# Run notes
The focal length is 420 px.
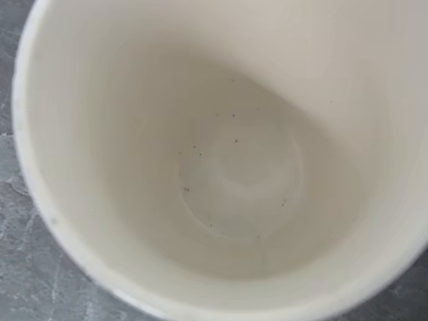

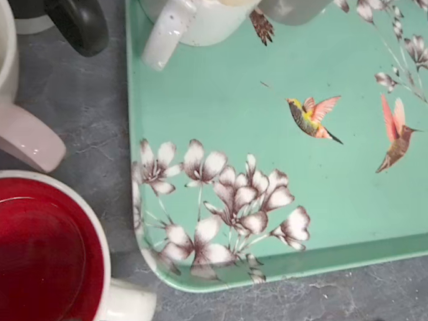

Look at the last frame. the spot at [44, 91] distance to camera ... 27.5 centimetres
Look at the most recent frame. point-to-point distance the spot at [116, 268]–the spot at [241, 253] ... 8.6 centimetres
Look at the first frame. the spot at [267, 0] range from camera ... 9.9 centimetres
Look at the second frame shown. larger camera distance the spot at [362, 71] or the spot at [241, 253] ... The spot at [362, 71]
